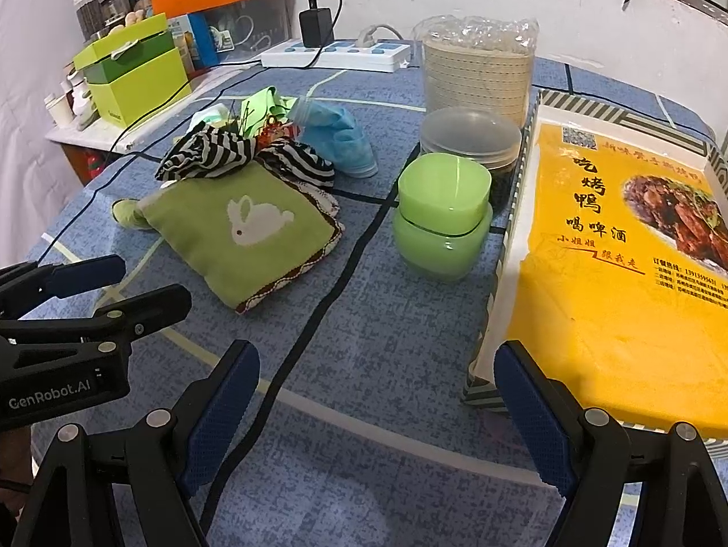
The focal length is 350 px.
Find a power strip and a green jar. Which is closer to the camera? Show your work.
Power strip: at (342, 53), depth ≈ 47.1 cm
Green jar: at (441, 224), depth ≈ 17.6 cm
Comparison: 17.6 < 47.1
Closer to the camera: green jar
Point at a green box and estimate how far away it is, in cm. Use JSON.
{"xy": [136, 76], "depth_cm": 43.3}
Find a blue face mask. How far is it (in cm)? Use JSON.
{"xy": [342, 138], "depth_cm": 26.1}
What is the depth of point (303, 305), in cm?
20.5
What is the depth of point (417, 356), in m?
0.178
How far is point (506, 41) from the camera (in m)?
0.205
